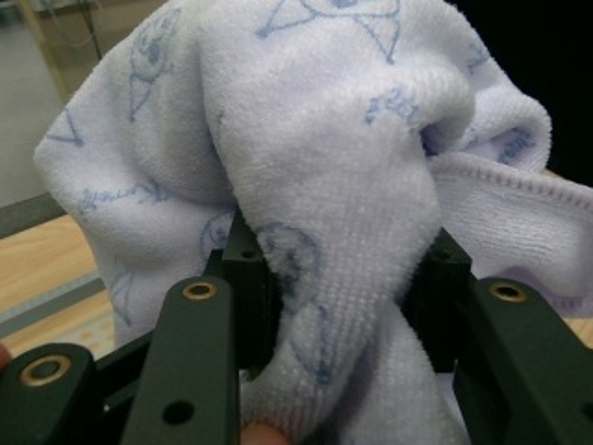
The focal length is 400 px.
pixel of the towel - (330, 186)
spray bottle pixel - no spray bottle in view
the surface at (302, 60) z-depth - 78mm
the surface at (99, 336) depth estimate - 295mm
